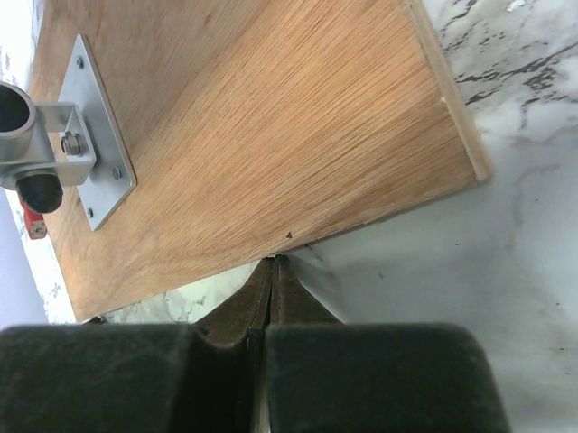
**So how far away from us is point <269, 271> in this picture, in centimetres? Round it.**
13 centimetres

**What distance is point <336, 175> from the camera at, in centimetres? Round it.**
12 centimetres

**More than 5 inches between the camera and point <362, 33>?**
no

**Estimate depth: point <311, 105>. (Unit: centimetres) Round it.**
12 centimetres

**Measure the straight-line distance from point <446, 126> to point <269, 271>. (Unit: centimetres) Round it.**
7 centimetres

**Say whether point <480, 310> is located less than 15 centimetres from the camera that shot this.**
yes

